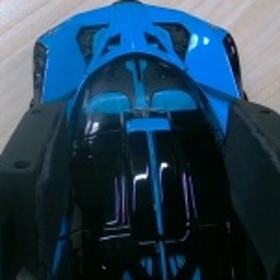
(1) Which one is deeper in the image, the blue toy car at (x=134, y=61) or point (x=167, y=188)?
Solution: the blue toy car at (x=134, y=61)
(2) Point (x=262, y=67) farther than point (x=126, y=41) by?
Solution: 4.7 cm
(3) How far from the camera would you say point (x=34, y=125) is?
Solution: 8.5 cm
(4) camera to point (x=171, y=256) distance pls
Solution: 8.4 cm
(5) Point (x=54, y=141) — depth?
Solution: 8.0 cm
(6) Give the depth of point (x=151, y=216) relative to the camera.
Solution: 8.6 cm
